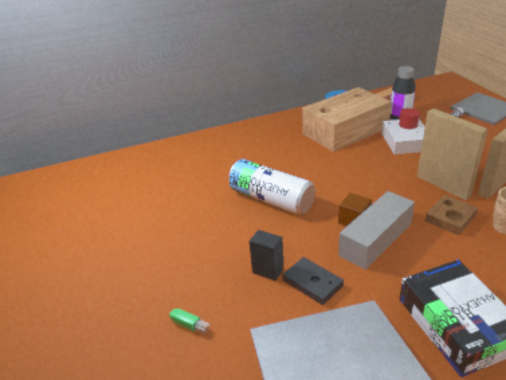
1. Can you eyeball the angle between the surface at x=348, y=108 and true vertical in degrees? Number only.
90
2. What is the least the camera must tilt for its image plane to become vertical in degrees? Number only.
35
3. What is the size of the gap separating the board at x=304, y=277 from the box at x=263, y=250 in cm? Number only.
0.7
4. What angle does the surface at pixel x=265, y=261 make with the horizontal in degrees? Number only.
90
